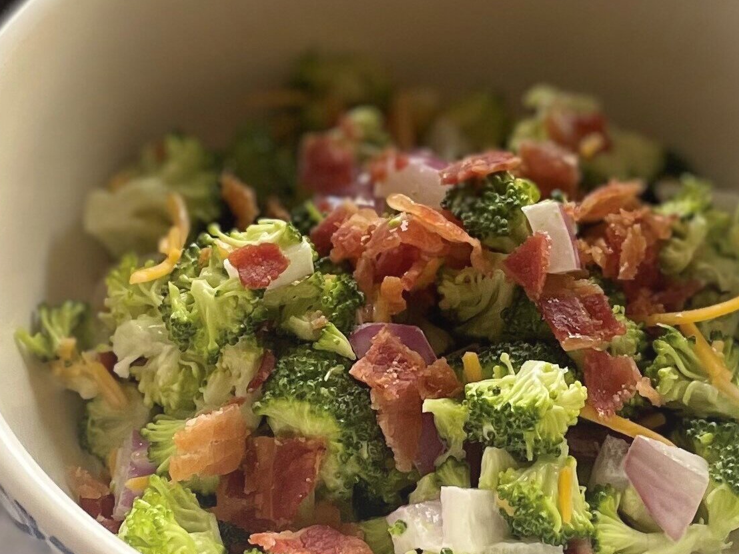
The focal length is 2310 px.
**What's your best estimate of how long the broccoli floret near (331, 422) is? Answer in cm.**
Roughly 2.6cm

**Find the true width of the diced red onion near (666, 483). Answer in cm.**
Roughly 1.0cm

